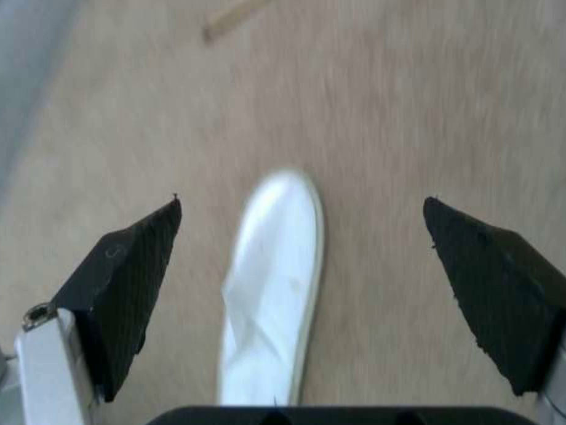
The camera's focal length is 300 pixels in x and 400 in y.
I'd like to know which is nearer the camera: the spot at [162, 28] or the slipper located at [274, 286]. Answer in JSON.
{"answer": "slipper located at [274, 286]"}

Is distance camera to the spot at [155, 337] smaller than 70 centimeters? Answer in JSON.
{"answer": true}

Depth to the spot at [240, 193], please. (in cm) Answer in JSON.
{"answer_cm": 37.0}

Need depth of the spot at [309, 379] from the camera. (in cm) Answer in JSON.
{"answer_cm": 26.1}

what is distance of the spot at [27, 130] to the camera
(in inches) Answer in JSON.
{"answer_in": 30.6}

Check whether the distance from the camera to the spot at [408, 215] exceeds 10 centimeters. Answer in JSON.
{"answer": true}

